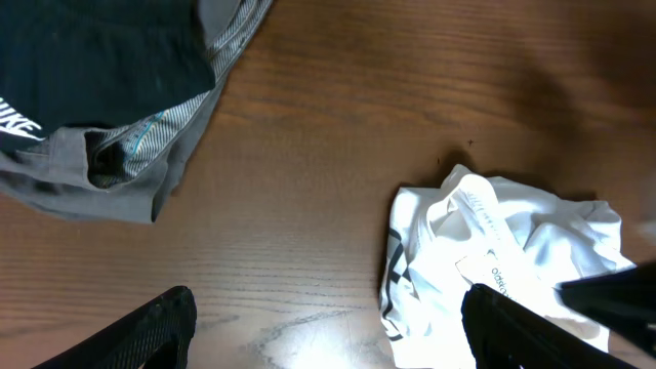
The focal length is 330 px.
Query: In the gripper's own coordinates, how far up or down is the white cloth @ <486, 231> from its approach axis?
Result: Move the gripper 8.0 cm down.
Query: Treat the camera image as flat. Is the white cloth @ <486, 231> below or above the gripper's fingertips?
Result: In the camera image, the white cloth @ <486, 231> is above the gripper's fingertips.
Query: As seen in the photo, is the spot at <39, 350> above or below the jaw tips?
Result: In the photo, the spot at <39, 350> is below the jaw tips.
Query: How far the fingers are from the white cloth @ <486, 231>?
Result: 21.6 cm from the fingertips.
